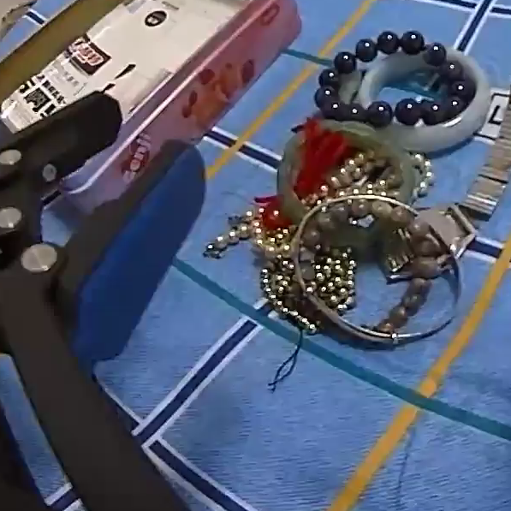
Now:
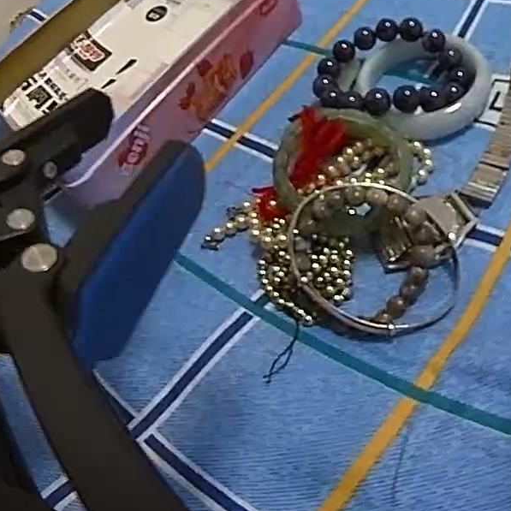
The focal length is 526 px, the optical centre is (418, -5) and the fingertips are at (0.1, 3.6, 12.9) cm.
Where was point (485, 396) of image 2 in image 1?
[486, 403]
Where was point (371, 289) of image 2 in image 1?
[374, 299]
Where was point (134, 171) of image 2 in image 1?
[135, 176]
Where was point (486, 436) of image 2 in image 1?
[487, 441]
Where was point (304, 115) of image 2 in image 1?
[307, 127]
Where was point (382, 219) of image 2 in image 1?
[384, 230]
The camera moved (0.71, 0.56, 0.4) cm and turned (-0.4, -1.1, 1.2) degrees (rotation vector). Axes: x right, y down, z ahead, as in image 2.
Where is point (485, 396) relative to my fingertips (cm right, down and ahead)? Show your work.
Match in image 1: (486, 403)
Lens distortion: too large to triangulate
Estimated depth: about 14.3 cm
Right of the camera: about 2.4 cm
Down from the camera: about 14.0 cm
From the fingertips = (right, down, depth) - fingertips = (2.4, 14.0, 14.3) - (0.1, 3.6, 12.9) = (2.3, 10.4, 1.4) cm
Would closing now pinch that exact spot? no
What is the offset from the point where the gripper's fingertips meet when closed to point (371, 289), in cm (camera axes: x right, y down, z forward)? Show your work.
Match in image 1: (374, 299)
Lens distortion: large, but it mostly cancels out here
Corrected for the turn = (374, 299) rotated by (0.4, 1.1, -1.2) degrees = (391, 294)
Disparity in x = 391 - 371 = 20 px
Pixels from centre = 391 - 418 = -27 px
Depth = (focal length * move right - pixels from centre * move ahead) / disparity = (526 * 0.71 - (-27) * 0.4) / 20 = (373.46 - (-10.8)) / 20 = 384.26 / 20 = 19.2 cm
Right of the camera: about -1.9 cm
Down from the camera: about 12.1 cm
From the fingertips = (right, down, depth) - fingertips = (-1.9, 12.1, 19.2) - (0.1, 3.6, 12.9) = (-2.0, 8.5, 6.3) cm
Would closing now pinch that exact spot? no
